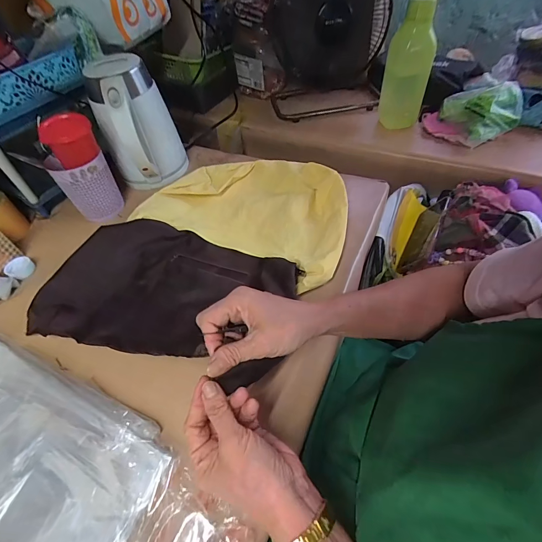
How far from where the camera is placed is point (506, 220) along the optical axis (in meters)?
0.529

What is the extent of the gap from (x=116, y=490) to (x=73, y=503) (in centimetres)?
4.9

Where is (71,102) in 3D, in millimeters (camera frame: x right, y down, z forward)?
(-412, -348, 663)

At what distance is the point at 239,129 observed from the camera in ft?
2.828

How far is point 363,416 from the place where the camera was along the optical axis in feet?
1.230

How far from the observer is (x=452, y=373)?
26.4 centimetres

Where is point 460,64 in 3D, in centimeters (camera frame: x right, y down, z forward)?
(51.7, -56.3, 87.7)

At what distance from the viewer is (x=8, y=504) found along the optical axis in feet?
1.104

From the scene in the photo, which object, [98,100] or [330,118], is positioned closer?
[98,100]

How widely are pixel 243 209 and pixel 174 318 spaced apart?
0.241m

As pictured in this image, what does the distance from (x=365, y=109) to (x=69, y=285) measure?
2.695 feet

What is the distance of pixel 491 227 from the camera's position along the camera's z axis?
0.536 m

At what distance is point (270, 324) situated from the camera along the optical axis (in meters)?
0.290

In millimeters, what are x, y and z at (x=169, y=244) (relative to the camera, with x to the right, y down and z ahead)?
(-173, -45, 549)

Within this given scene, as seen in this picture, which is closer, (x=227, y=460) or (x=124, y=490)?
(x=227, y=460)

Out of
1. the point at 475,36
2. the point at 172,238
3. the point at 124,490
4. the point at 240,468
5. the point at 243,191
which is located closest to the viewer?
the point at 240,468

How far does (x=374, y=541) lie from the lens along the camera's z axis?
23.7 cm

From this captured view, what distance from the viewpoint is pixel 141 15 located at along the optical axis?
0.688 meters

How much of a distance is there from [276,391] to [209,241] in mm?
282

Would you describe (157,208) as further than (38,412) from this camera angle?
Yes

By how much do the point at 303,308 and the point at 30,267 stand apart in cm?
52.6

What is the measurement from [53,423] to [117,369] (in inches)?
3.46

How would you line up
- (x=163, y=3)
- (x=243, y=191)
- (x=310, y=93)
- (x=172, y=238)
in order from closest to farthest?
(x=172, y=238) < (x=243, y=191) < (x=163, y=3) < (x=310, y=93)
